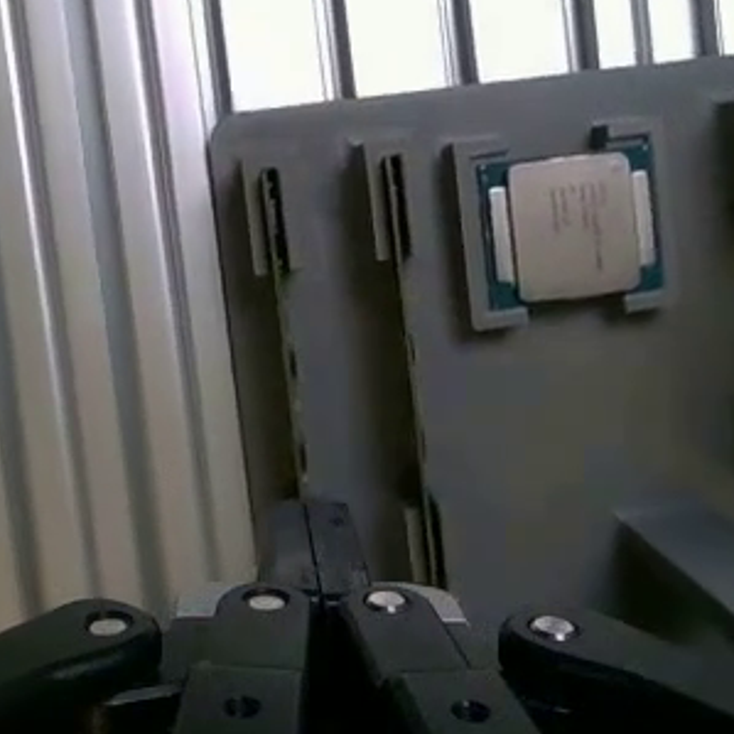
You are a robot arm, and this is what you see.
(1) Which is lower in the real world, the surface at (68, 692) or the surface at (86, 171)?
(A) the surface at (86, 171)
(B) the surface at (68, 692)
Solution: (A) the surface at (86, 171)
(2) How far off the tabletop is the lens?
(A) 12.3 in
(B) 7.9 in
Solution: (A) 12.3 in
